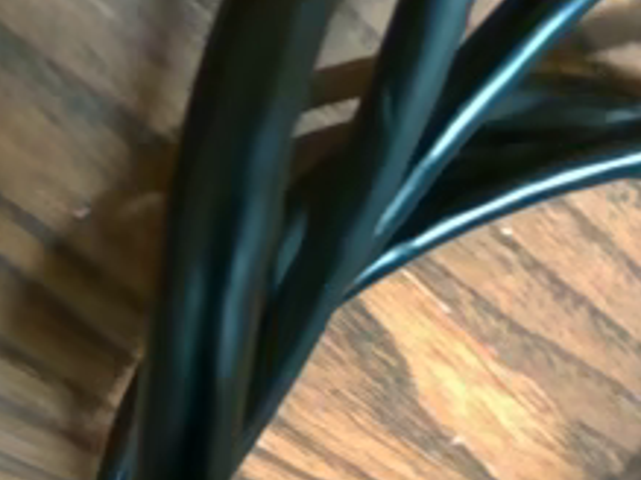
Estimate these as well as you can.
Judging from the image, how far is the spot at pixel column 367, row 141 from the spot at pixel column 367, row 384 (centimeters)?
That's roughly 4.5 cm.

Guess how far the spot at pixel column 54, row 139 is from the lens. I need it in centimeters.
7.4 cm from the camera.

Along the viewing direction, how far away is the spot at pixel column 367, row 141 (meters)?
Estimated at 0.077 m.

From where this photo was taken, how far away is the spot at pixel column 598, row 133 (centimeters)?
That's 9.4 cm.

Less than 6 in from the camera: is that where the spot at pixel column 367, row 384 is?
yes

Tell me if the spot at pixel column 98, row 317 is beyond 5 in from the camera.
no

